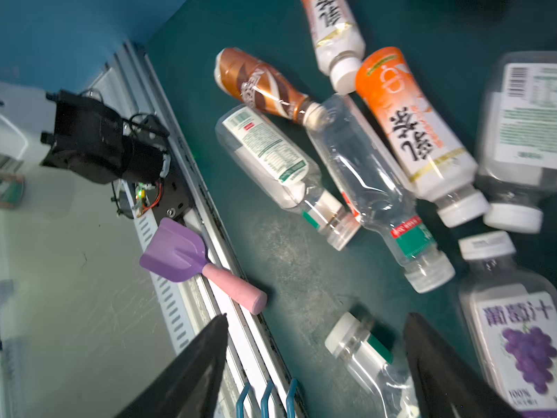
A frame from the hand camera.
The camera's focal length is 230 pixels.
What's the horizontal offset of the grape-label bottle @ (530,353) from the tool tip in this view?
171 mm right
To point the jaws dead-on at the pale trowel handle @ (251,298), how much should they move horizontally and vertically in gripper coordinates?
70 mm left / 142 mm down
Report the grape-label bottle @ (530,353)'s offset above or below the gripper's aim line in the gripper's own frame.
100 mm down
